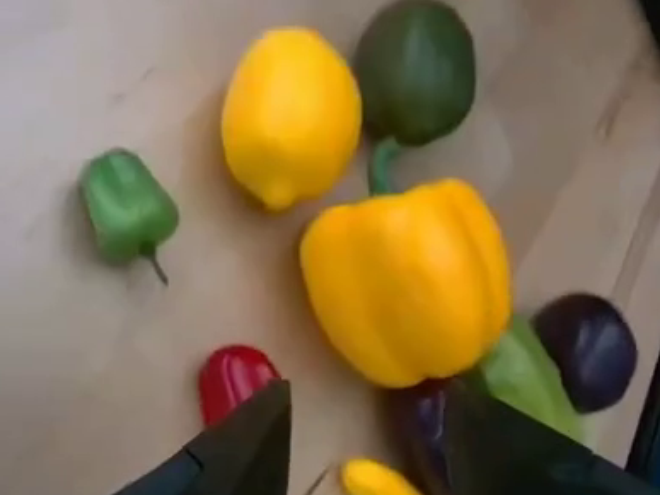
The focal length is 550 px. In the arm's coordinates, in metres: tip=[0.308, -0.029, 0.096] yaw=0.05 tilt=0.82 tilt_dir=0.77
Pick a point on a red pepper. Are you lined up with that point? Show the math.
Red pepper: pixel (239, 371)
Spot straight below the gripper: (133, 400)
Error right in the picture: about 0.034 m
Error up in the picture: about 0.010 m
Picture right, in the arm's axes = (cos(yaw), sin(yaw)) = (cos(0.05), sin(0.05)) = (0.999, 0.050)
Picture up, in the arm's axes = (-sin(yaw), cos(yaw)) = (-0.050, 0.999)
Move = error right * picture right + error up * picture up = 0.034 * (0.999, 0.050) + 0.010 * (-0.050, 0.999) = (0.033, 0.012) m
Goal = tip + move = (0.308, -0.029) + (0.033, 0.012) = (0.341, -0.017) m
Distance to move = sqrt(0.033^2 + 0.012^2) = 0.035 m
Lined up (within 0.02 m)? 0.035 >= 0.02, so no
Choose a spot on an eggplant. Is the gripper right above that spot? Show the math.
Eggplant: pixel (580, 326)
Spot straight below the gripper: (133, 400)
Error right in the picture: about 0.230 m
Error up in the picture: about 0.038 m
Picture right, in the arm's axes = (cos(yaw), sin(yaw)) = (cos(0.05), sin(0.05)) = (0.999, 0.050)
Picture up, in the arm's axes = (-sin(yaw), cos(yaw)) = (-0.050, 0.999)
Move = error right * picture right + error up * picture up = 0.230 * (0.999, 0.050) + 0.038 * (-0.050, 0.999) = (0.228, 0.049) m
Goal = tip + move = (0.308, -0.029) + (0.228, 0.049) = (0.536, 0.020) m
Distance to move = sqrt(0.228^2 + 0.049^2) = 0.233 m
Lined up (within 0.02 m)? 0.233 >= 0.02, so no
